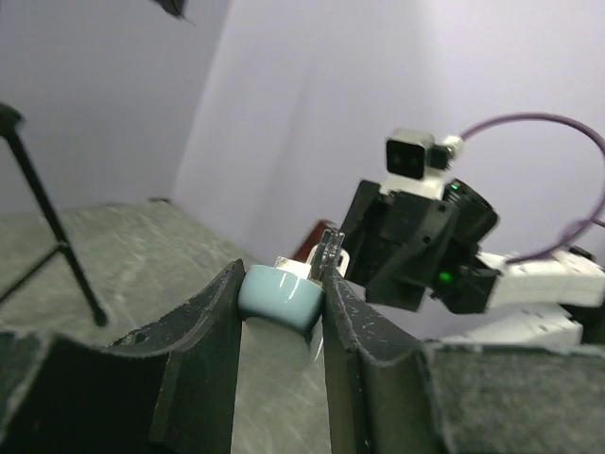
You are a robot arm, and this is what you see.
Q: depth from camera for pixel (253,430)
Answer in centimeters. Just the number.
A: 47.7
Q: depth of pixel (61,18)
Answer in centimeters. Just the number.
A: 61.8
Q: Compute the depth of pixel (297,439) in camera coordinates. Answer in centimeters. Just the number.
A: 49.3
